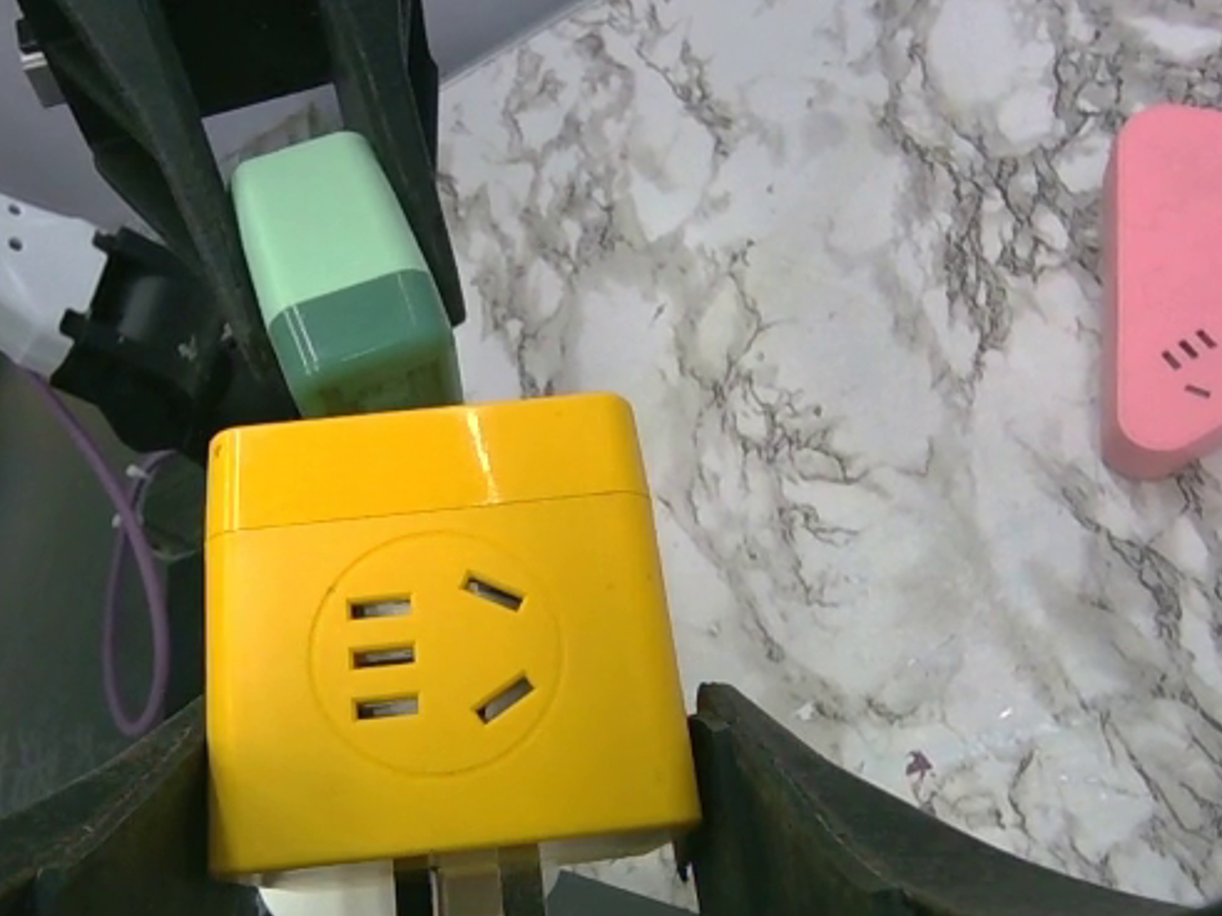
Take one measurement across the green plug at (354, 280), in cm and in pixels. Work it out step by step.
Actual size ≈ 2.6 cm
Endpoints: (261, 311), (422, 258)
Size in pixels = sqrt((422 - 261)^2 + (311 - 258)^2) = 169 px
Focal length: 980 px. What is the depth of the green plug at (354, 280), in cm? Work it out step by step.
Distance from the camera = focal length * actual size / size in pixels = 980 * 2.6 / 169 = 15.1 cm
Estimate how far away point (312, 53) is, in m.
0.204
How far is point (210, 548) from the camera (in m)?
0.124
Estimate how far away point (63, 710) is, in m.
0.580
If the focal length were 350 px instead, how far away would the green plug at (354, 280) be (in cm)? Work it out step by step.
Distance from the camera = focal length * actual size / size in pixels = 350 * 2.6 / 169 = 5.4 cm
